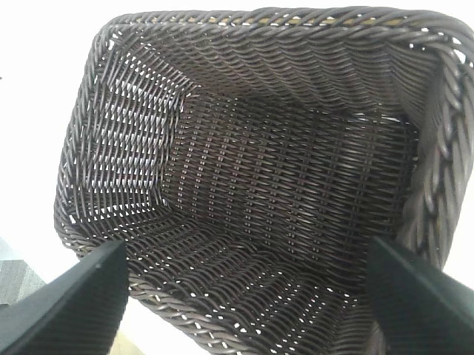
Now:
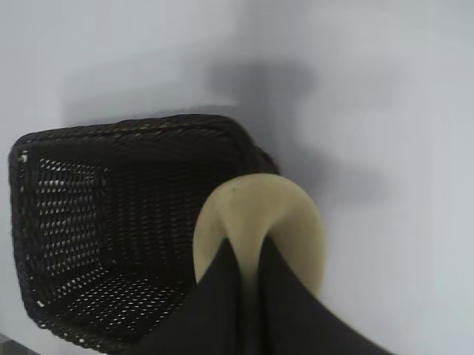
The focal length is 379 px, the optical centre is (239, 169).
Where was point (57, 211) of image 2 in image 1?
[124, 120]
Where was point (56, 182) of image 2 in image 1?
[134, 87]
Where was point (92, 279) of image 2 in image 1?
[136, 212]
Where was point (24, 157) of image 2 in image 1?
[111, 43]
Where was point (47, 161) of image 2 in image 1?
[134, 58]
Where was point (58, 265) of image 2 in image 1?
[104, 183]
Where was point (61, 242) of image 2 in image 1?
[116, 159]
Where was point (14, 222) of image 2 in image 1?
[74, 115]
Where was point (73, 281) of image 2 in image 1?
[115, 207]
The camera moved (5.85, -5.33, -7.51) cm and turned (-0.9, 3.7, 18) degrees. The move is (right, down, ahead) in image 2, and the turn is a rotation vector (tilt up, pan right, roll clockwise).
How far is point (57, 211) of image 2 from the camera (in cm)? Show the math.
Match in image 1: (124, 120)
Lens distortion: small
With the camera's turn undone = (124, 120) rotated by (0.9, -3.7, -18) degrees = (86, 156)
Parallax in y = 156 - 211 = -55 px
Pixels from centre = 156 - 169 = -13 px
Depth = (focal length * move down - pixels from centre * move ahead) / parallax = (379 * (-5.33) - (-13) * (-7.51)) / (-55) = (-2020.07 - 97.63) / (-55) = -2117.7 / (-55) = 38.5 cm
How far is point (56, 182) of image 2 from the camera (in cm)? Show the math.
Match in image 1: (134, 87)
Lens distortion: small
With the camera's turn undone = (134, 87) rotated by (0.9, -3.7, -18) degrees = (85, 120)
Parallax in y = 120 - 182 = -62 px
Pixels from centre = 120 - 169 = -49 px
Depth = (focal length * move down - pixels from centre * move ahead) / parallax = (379 * (-5.33) - (-49) * (-7.51)) / (-62) = (-2020.07 - 367.99) / (-62) = -2388.06 / (-62) = 38.5 cm
